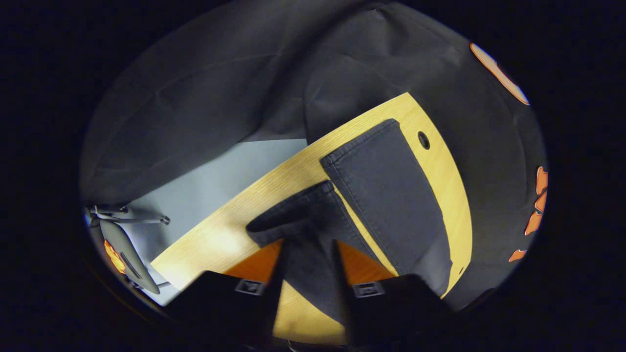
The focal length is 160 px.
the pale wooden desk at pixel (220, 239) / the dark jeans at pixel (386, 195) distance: 27.1 centimeters
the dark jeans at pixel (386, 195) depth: 25.2 centimeters
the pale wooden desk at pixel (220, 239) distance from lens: 16.9 centimeters
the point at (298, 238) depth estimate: 19.2 centimeters
